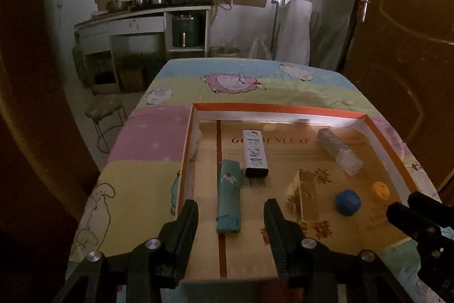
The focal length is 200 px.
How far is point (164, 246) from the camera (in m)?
0.074
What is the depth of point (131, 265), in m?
0.061
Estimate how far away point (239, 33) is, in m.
1.737
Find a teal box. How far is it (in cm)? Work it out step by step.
Position in the image: (229, 201)
Edge pixels: (217, 196), (240, 196)
Apparent size = 240 − 217 = 23 px
Real size ≈ 2.2 cm
Depth = focal length × real size ÷ apparent size = 200 × 2.2 ÷ 23 = 19.1 cm
